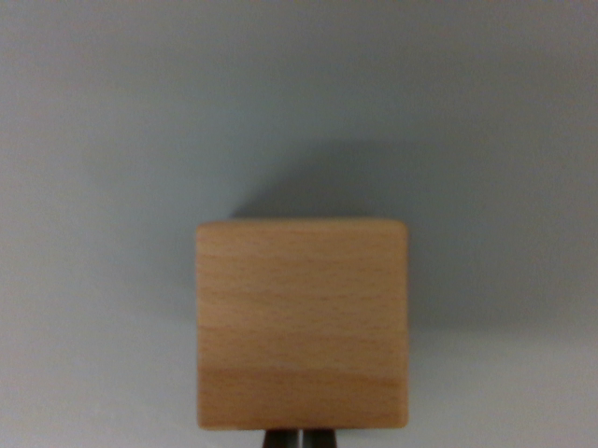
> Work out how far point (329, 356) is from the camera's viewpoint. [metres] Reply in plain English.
Approximately 0.117 meters.
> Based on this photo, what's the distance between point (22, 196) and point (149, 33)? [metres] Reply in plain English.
Around 0.057 meters, point to point.
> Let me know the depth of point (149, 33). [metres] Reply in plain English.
I'd estimate 0.157 meters.
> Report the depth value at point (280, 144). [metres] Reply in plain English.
Its depth is about 0.159 meters.
